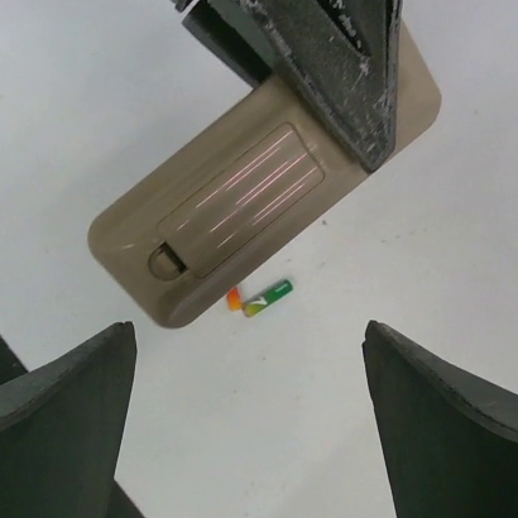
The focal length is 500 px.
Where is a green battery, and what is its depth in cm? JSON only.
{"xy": [253, 306], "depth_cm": 37.4}
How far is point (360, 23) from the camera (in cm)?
14.7
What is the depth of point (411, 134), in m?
0.17
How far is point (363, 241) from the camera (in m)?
0.42
